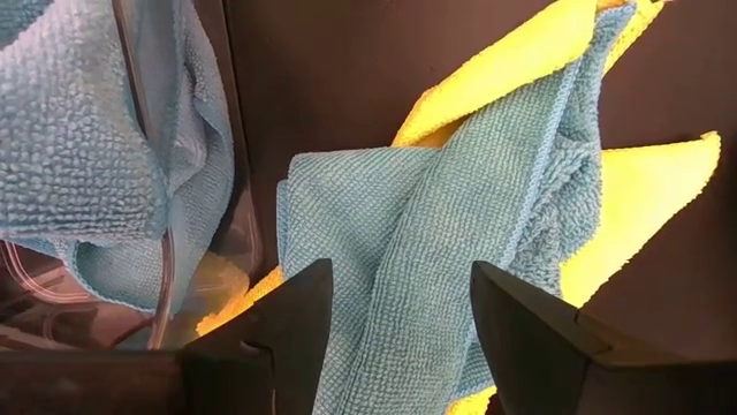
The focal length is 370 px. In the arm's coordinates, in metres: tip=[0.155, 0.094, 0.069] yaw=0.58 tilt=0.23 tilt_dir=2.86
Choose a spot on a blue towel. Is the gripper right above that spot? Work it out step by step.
Blue towel: pixel (462, 231)
Where the gripper would land: (409, 255)
Error right in the image ≈ 0.019 m
Error up in the image ≈ 0.008 m
Image right, in the arm's axes = (cos(yaw), sin(yaw)) = (cos(0.58), sin(0.58)) = (0.836, 0.548)
Image up, in the arm's axes = (-sin(yaw), cos(yaw)) = (-0.548, 0.836)
Move = error right × image right + error up × image up = 0.019 × (0.836, 0.548) + 0.008 × (-0.548, 0.836) = (0.011, 0.017) m
New position = tip + move = (0.155, 0.094) + (0.011, 0.017) = (0.166, 0.111) m
Distance to move = √(0.011² + 0.017²) = 0.02025 m
Lined up (within 0.02 m)? 0.02025 ≥ 0.02, so no
